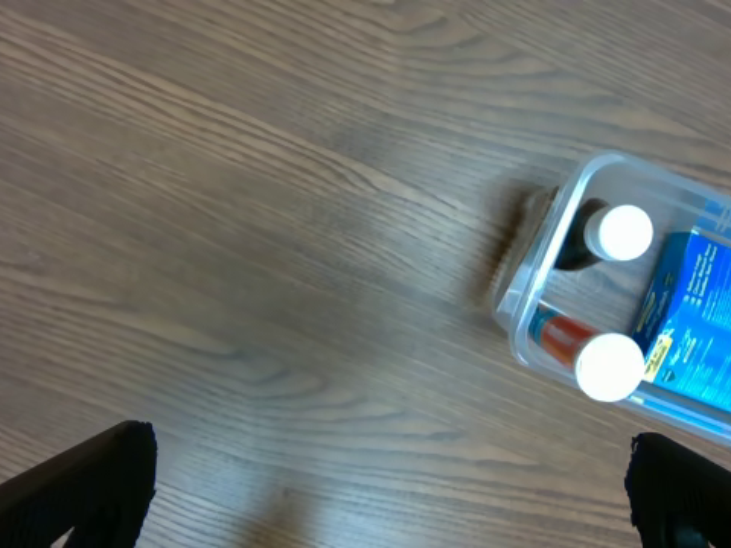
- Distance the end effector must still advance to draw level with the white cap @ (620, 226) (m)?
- ~0.174 meters
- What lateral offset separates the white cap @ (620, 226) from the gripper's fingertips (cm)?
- 12.2 centimeters right
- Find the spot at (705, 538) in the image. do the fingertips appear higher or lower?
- higher
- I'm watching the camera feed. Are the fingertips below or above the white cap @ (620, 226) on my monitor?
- below
